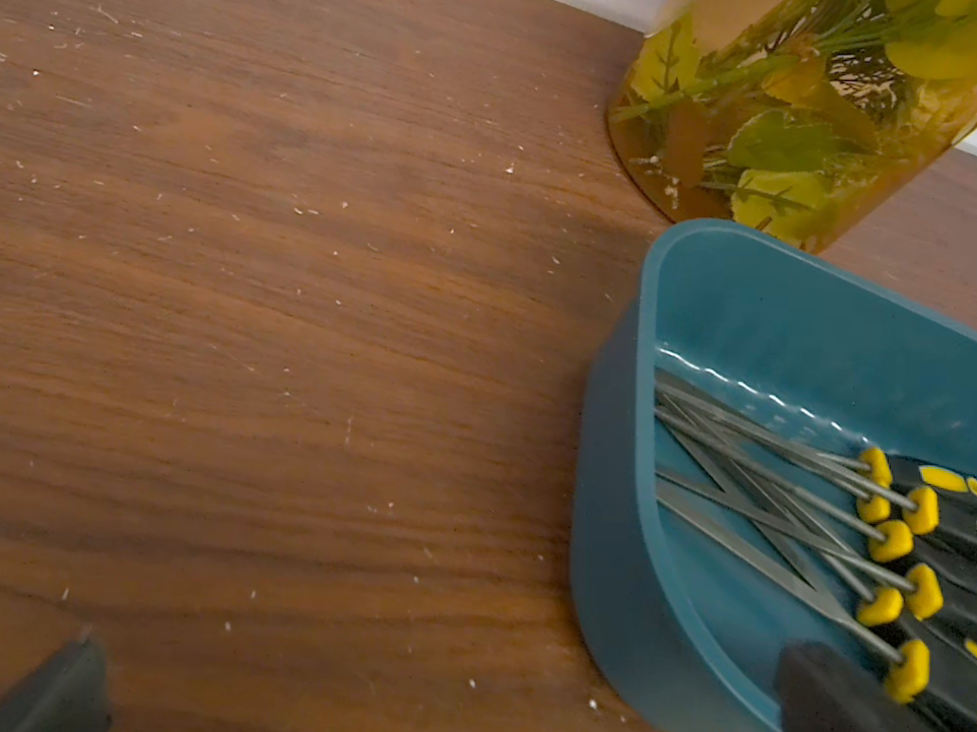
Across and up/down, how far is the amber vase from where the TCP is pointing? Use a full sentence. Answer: The horizontal and vertical correction to target the amber vase is 17.7 centimetres right and 4.6 centimetres up.
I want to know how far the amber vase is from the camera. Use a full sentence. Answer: The image puts the amber vase at a depth of 28.2 centimetres.
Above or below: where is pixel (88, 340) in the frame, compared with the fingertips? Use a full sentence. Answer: In the frame, pixel (88, 340) is above the fingertips.
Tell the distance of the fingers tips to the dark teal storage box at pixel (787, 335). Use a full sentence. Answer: From the end effector fingertips to the dark teal storage box it is 23.6 centimetres.
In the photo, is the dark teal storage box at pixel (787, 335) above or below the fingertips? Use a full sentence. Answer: In the photo, the dark teal storage box at pixel (787, 335) is above the fingertips.
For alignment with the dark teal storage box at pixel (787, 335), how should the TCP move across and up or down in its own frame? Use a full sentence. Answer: To line the gripper up with the dark teal storage box at pixel (787, 335) in its own frame, it should move 14.5 centimetres right and 6.2 centimetres down.
